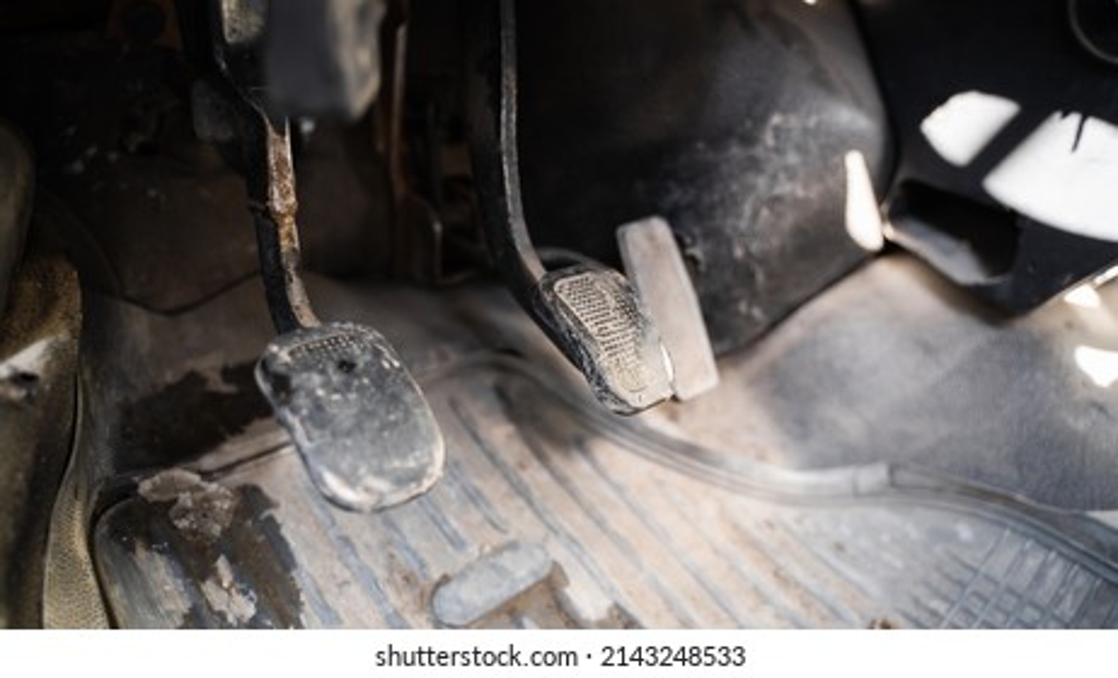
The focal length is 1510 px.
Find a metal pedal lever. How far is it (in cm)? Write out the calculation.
Location: (335, 357)
Edges: (223, 18), (383, 507)
Apparent size = sqrt((383 - 223)^2 + (507 - 18)^2) = 515 px
True size: about 21.0 cm
Distance from the camera = focal length * true size / apparent size = 1510 * 21.0 / 515 = 61.6 cm
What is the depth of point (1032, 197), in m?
0.77
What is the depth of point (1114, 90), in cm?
72.7
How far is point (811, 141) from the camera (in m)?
0.82
